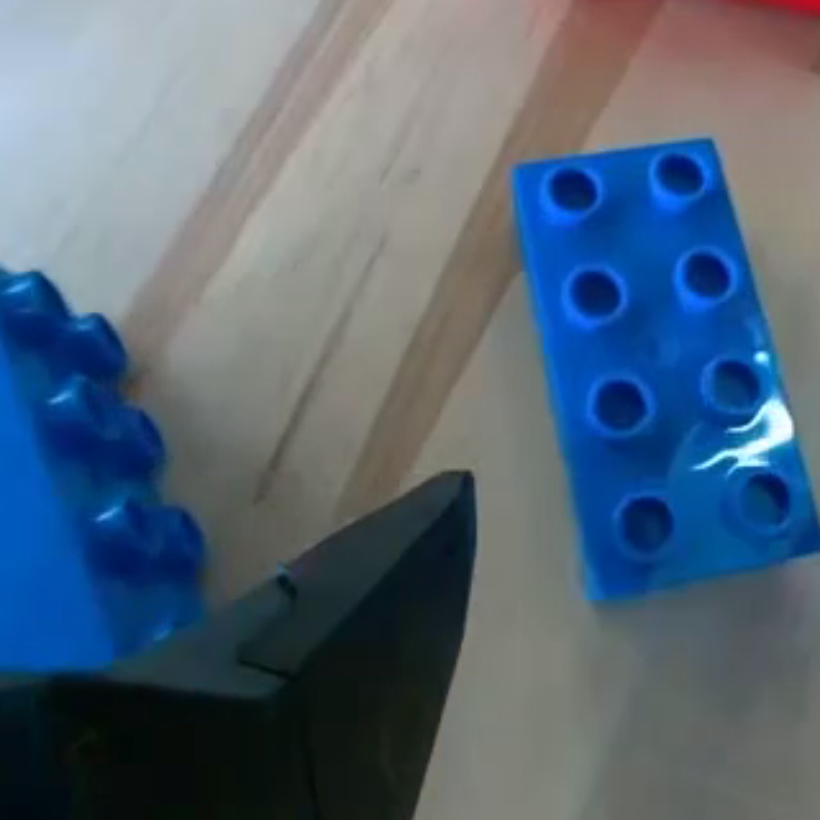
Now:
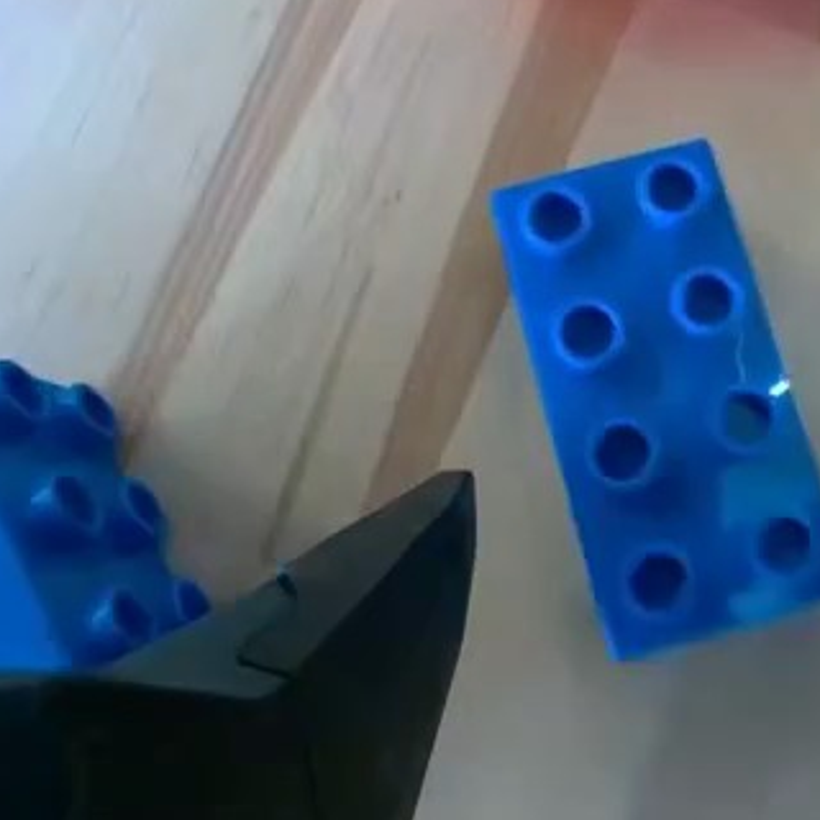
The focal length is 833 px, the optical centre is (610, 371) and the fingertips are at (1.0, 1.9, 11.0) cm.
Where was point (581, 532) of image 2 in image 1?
[574, 476]
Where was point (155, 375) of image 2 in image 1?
[165, 319]
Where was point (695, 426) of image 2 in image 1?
[688, 388]
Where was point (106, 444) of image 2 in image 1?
[114, 373]
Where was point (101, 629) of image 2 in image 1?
[108, 526]
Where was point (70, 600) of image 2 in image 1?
[81, 497]
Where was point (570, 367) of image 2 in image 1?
[576, 324]
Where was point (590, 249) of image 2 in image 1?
[603, 222]
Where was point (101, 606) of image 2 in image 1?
[109, 506]
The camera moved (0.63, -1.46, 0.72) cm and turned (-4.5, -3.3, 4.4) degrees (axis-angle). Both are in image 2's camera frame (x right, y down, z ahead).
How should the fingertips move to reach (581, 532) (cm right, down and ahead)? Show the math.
In image 1: (574, 476)
Lens distortion: small
Corrected for the turn = (574, 476) rotated by (4.5, 3.3, -4.4) degrees = (628, 411)
Disparity in y = 411 - 532 = -121 px
Pixels from centre = 411 - 371 = 40 px
Depth = (focal length * move down - pixels from centre * move ahead) / disparity = (833 * (-1.46) - 40 * 0.72) / (-121) = (-1216.18 - 28.8) / (-121) = -1244.98 / (-121) = 10.3 cm
Right of the camera = (x - centre x) * depth / focal length = (581 - 610) * 10.3 / 833 = -0.4 cm
Down from the camera = (y - centre y) * depth / focal length = (532 - 371) * 10.3 / 833 = 2.0 cm
Offset = (right, down, depth) - fingertips = (-0.4, 2.0, 10.3) - (1.0, 1.9, 11.0) = (-1.4, 0.1, -0.7) cm
Between the fingers? yes
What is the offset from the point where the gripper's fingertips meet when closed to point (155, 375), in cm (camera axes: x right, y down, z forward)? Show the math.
In image 1: (165, 319)
Lens distortion: small
Corrected for the turn = (165, 319) rotated by (4.5, 3.3, -4.4) degrees = (217, 287)
Disparity in y = 287 - 375 = -88 px
Pixels from centre = 287 - 371 = -84 px
Depth = (focal length * move down - pixels from centre * move ahead) / disparity = (833 * (-1.46) - (-84) * 0.72) / (-88) = (-1216.18 - (-60.48)) / (-88) = -1155.7 / (-88) = 13.1 cm
Right of the camera = (x - centre x) * depth / focal length = (155 - 610) * 13.1 / 833 = -7.2 cm
Down from the camera = (y - centre y) * depth / focal length = (375 - 371) * 13.1 / 833 = 0.1 cm
Offset = (right, down, depth) - fingertips = (-7.2, 0.1, 13.1) - (1.0, 1.9, 11.0) = (-8.2, -1.8, 2.1) cm
Between the fingers? no
